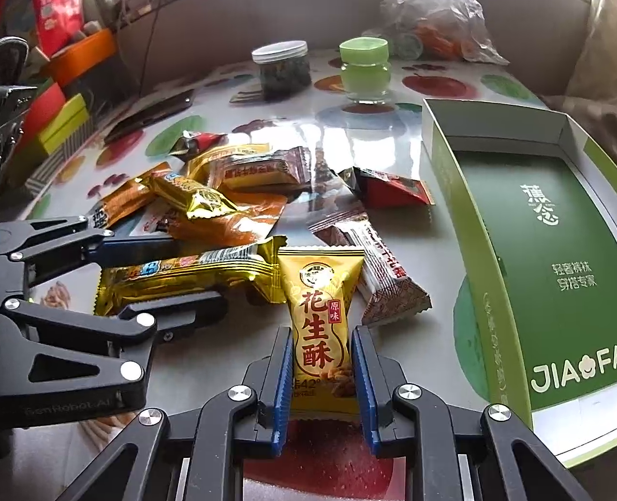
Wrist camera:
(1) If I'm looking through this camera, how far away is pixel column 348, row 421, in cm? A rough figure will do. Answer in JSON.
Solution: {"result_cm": 11}
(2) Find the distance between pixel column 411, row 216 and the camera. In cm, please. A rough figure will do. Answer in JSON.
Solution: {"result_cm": 17}
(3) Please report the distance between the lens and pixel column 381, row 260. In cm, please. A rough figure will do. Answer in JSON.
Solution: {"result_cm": 14}
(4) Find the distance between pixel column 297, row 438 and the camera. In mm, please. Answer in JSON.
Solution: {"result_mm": 108}
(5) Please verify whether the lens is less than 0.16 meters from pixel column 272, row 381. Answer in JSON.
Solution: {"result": true}
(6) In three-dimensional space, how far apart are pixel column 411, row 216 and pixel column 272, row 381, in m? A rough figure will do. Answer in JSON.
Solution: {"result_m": 0.13}
